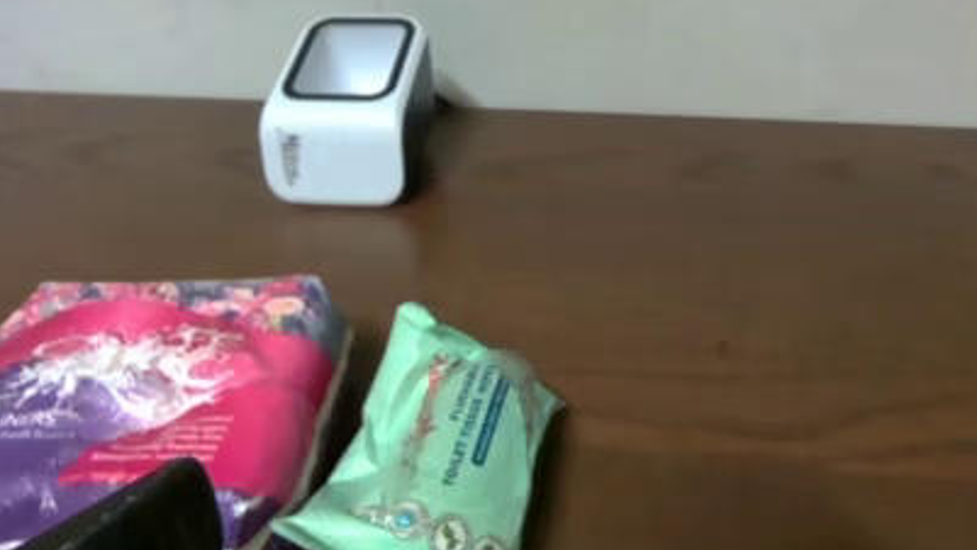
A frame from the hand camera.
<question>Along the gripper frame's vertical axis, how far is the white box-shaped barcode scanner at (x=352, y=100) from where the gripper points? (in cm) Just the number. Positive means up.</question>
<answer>-5.2</answer>
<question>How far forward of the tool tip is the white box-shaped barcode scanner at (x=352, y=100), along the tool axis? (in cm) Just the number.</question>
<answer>38.1</answer>
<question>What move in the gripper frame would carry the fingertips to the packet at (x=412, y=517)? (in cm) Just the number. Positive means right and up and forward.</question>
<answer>-5.7, -11.0, 11.2</answer>
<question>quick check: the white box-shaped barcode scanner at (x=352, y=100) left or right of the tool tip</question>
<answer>left</answer>
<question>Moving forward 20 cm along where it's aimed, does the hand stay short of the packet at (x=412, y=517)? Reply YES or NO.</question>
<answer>NO</answer>
